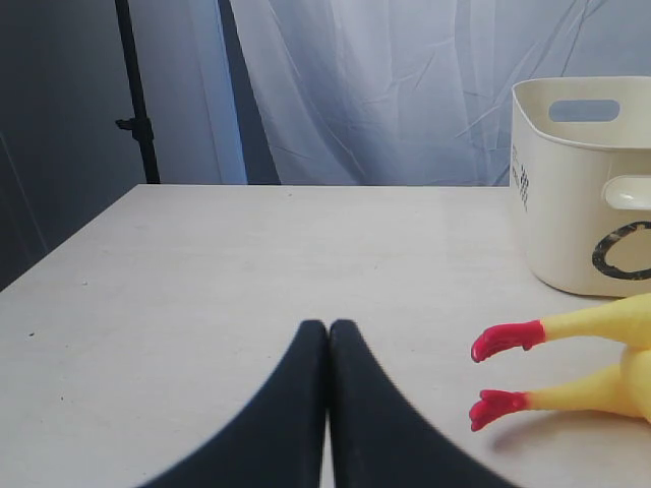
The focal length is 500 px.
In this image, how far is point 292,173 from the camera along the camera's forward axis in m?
1.04

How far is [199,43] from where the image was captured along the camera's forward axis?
104.1 cm

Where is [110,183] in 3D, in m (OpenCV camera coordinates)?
(-0.536, -0.095, 1.266)

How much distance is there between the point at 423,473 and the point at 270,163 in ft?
3.38

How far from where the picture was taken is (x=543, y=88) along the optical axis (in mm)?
588

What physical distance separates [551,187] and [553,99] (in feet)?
0.72

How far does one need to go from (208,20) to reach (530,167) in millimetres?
774

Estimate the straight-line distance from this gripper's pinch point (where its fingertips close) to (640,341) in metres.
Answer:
0.26

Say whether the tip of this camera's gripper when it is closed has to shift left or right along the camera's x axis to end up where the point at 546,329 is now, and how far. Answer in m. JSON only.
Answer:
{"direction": "right", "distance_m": 0.127}

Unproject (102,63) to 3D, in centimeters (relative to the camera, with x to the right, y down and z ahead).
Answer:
(-48.9, -34.8, 111.4)

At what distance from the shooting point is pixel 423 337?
41.9 cm

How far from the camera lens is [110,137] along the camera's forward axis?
120.0 centimetres

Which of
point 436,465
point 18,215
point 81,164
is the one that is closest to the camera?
point 436,465

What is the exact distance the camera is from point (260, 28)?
86.9 cm

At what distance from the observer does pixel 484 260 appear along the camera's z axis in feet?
1.69

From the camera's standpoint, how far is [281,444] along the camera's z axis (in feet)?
0.22

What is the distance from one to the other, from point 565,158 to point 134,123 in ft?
2.15

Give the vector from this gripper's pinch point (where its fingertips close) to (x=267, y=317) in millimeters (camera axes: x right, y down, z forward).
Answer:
(-54, 56, 338)

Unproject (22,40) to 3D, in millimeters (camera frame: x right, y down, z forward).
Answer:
(-688, -414, 1155)

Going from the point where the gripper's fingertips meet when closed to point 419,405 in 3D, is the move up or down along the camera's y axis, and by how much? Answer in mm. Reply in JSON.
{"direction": "down", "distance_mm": 99}

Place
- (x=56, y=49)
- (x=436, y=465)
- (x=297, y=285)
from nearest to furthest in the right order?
(x=436, y=465)
(x=297, y=285)
(x=56, y=49)

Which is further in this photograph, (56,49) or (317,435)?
(56,49)

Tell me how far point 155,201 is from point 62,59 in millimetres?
656

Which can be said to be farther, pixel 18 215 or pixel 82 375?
pixel 18 215

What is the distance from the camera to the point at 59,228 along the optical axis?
1403mm

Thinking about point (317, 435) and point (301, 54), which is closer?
point (317, 435)

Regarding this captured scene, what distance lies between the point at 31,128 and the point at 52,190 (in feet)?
0.55
